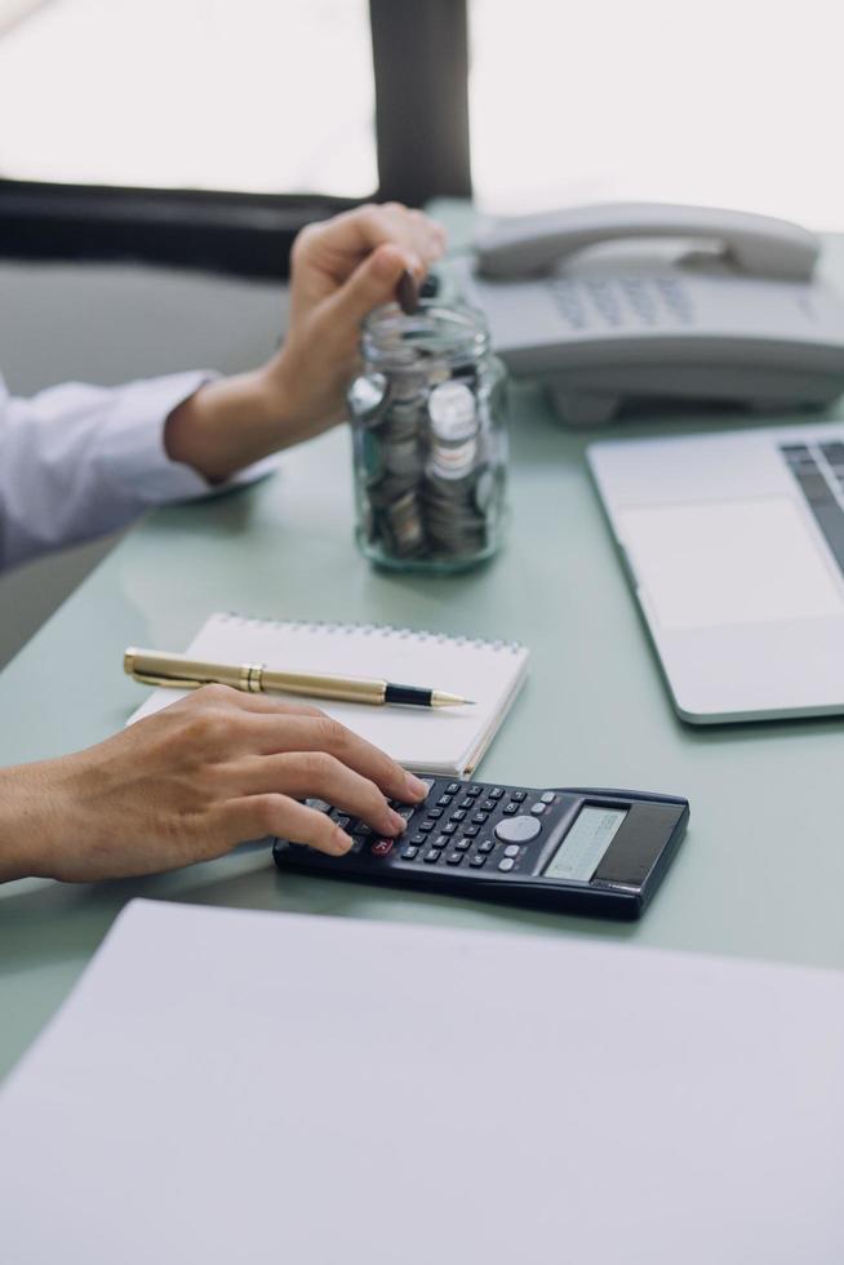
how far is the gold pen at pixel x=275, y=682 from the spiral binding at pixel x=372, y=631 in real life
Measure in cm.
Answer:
about 6.0 cm
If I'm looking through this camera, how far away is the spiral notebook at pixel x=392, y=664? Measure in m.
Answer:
about 0.928 m
